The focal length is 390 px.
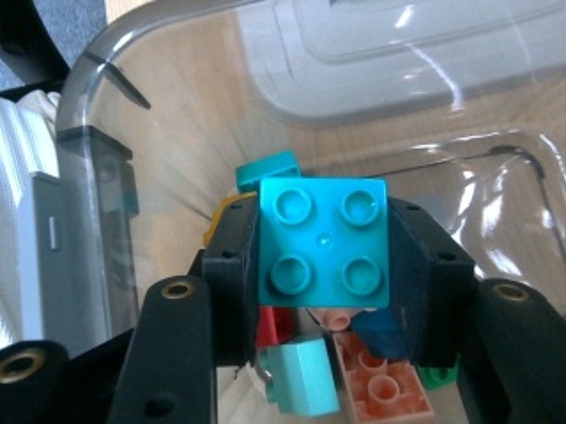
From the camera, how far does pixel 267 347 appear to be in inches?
7.14

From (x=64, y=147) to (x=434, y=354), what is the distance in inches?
4.04

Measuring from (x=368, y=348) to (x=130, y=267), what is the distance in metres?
0.113

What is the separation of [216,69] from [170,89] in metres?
0.127

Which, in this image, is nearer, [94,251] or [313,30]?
[94,251]

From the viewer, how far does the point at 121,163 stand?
116mm

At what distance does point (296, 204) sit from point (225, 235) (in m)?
0.027

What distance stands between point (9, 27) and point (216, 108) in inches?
11.94

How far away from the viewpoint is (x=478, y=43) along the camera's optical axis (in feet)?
0.765

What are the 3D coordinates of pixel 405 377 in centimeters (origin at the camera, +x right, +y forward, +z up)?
(5.4, 16.8, -7.3)

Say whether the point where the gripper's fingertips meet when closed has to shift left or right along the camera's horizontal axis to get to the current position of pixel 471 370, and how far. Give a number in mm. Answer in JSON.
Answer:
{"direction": "right", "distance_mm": 26}

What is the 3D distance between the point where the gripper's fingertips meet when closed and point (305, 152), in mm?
125

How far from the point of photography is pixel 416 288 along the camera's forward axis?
0.079 meters

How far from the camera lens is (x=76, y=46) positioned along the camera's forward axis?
0.958 metres

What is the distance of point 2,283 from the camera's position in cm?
22.1

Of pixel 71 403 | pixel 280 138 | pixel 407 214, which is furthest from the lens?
pixel 280 138

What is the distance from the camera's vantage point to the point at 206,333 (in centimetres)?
6.1

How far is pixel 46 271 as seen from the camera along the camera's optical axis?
0.111 m

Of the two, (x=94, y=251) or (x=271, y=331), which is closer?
(x=94, y=251)

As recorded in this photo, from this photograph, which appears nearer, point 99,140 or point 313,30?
point 99,140

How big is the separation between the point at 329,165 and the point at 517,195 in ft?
0.355

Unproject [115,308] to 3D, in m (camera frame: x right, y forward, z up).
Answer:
(-0.047, 0.107, -0.027)

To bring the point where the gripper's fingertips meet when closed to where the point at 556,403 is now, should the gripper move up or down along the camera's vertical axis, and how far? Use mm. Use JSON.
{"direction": "down", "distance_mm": 18}

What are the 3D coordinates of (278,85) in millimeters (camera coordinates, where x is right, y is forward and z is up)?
(-3, 233, 77)

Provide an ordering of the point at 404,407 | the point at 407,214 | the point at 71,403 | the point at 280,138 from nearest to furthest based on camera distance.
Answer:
the point at 71,403, the point at 407,214, the point at 404,407, the point at 280,138

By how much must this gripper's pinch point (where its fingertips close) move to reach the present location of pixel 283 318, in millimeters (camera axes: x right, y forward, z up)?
(-8, 67, -44)

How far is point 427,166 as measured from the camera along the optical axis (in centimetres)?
22.4
